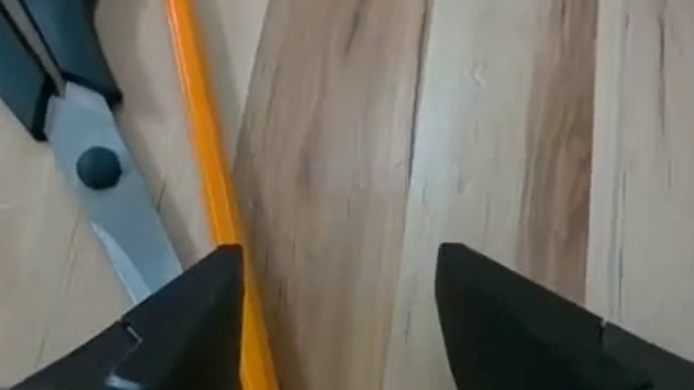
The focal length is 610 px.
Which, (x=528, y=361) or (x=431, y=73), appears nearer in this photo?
(x=528, y=361)

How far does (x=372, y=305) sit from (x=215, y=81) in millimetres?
71

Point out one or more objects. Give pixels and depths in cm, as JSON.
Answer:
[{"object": "pencil", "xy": [202, 127], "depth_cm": 14.5}]

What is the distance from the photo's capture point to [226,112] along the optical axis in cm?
15.6

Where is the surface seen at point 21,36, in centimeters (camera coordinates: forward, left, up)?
(14.8, 8.4, 4.1)

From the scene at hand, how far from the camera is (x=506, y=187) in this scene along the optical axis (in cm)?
15.7

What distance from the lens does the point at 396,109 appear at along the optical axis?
0.524ft

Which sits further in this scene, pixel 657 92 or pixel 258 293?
pixel 657 92

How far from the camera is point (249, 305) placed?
13.8 centimetres

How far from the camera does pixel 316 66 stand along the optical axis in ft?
0.527

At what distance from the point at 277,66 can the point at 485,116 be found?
57mm

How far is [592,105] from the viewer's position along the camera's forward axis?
0.164 meters

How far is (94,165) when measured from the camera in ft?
0.463

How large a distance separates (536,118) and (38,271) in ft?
0.436

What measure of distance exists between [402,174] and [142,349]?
3.93 inches

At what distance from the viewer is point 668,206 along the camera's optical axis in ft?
0.524

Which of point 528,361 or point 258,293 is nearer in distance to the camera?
point 528,361

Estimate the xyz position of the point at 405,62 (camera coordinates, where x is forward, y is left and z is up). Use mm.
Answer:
(163, -15, 36)
